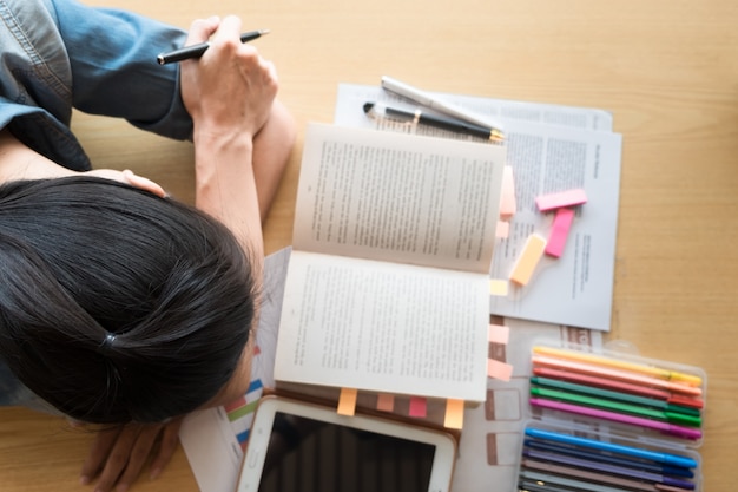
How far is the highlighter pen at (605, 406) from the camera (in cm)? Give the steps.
Edges: (530, 390), (701, 423)
True size across the line of sight ≈ 18.4 cm
Size in the image = √((701 − 530)² + (423 − 390)²) = 174 px
Focal length ≈ 630 px
Depth = focal length × true size / size in the image = 630 × 18.4 / 174 = 66.6 cm
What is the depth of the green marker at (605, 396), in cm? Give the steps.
Edges: (530, 379), (701, 414)
True size across the line of sight ≈ 18.4 cm
Size in the image = √((701 − 530)² + (414 − 379)²) = 175 px
Depth = focal length × true size / size in the image = 630 × 18.4 / 175 = 66.2 cm
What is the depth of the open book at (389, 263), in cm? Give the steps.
Edges: (405, 134), (379, 391)
True size across the line of sight ≈ 27.6 cm
Size in the image = √((405 − 379)² + (391 − 134)²) = 258 px
Depth = focal length × true size / size in the image = 630 × 27.6 / 258 = 67.4 cm
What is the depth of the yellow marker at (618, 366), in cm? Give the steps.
Edges: (532, 348), (702, 383)
True size across the line of sight ≈ 18.5 cm
Size in the image = √((702 − 532)² + (383 − 348)²) = 174 px
Depth = focal length × true size / size in the image = 630 × 18.5 / 174 = 67.0 cm
